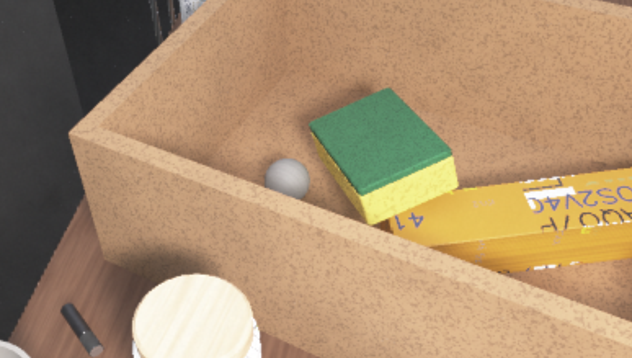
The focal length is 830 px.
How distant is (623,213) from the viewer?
1.838ft

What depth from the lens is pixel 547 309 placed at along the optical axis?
1.336 feet

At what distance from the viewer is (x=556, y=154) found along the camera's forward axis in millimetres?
657

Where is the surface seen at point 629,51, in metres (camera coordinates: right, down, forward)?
(0.198, -0.080, 0.586)

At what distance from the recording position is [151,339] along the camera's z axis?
39.1 cm

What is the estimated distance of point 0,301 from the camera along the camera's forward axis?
1.181 m

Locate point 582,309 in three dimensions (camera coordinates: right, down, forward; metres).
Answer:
(0.121, 0.061, 0.407)

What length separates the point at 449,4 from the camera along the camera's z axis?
2.047 ft

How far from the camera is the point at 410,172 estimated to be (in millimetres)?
539

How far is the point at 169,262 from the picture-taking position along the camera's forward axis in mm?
544

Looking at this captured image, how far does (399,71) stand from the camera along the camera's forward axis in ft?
2.236

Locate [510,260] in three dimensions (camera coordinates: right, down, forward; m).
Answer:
(0.124, 0.054, 0.564)
